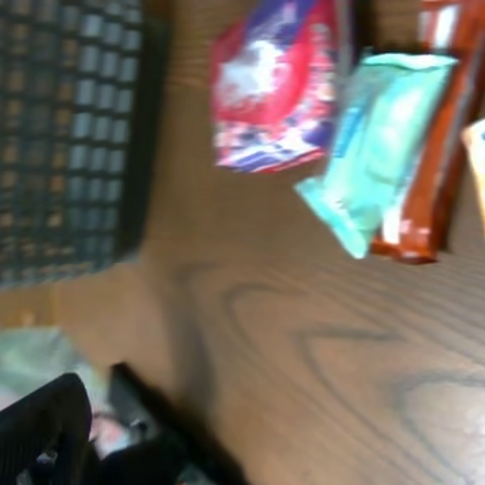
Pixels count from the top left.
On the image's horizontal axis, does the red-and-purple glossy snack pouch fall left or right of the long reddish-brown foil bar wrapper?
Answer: Left
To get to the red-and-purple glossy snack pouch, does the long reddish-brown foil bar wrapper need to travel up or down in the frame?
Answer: Up
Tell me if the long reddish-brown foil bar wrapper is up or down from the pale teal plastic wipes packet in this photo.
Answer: Down
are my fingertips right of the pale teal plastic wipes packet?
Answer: No
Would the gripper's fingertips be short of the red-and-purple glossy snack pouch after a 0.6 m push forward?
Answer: No
